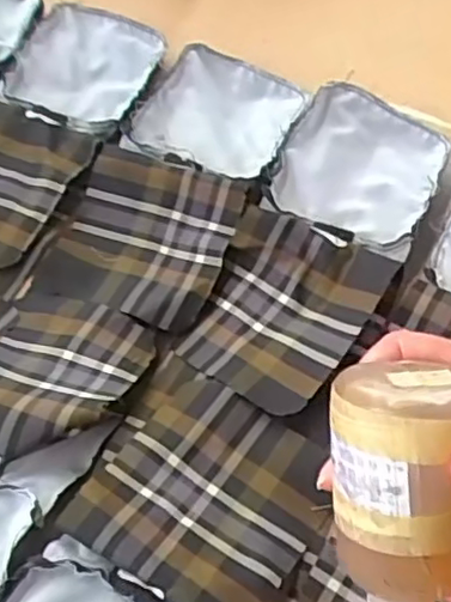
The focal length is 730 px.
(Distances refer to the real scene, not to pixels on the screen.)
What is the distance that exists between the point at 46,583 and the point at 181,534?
7.6cm

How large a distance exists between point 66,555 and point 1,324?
0.166 metres

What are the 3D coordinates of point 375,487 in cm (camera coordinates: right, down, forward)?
(6.0, 7.5, 29.3)

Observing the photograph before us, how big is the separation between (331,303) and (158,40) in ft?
0.936

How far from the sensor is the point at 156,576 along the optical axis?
1.225 feet

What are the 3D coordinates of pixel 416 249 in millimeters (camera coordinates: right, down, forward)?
(131, -35, 509)

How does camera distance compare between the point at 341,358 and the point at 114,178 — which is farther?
the point at 114,178

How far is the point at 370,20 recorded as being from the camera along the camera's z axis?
68.7cm

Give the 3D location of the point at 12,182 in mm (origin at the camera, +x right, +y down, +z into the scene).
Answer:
(-157, -87, 534)

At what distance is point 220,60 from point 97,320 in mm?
261

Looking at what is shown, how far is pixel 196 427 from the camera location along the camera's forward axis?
437mm

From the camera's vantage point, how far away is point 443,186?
0.563 metres

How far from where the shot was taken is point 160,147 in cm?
54.9

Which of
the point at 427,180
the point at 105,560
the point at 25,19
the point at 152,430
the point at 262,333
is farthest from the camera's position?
the point at 25,19

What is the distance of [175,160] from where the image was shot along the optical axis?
1.773 ft

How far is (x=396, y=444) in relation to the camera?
0.932 feet

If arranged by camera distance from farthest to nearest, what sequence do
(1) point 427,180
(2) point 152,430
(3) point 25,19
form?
(3) point 25,19 → (1) point 427,180 → (2) point 152,430

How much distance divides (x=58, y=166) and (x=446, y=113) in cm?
31.8

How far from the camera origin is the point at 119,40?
2.019ft

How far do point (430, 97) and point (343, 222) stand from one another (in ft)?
0.560

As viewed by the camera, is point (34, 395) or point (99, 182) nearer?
point (34, 395)

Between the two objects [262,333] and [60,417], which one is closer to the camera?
[60,417]

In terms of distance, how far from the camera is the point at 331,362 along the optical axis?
1.505 ft
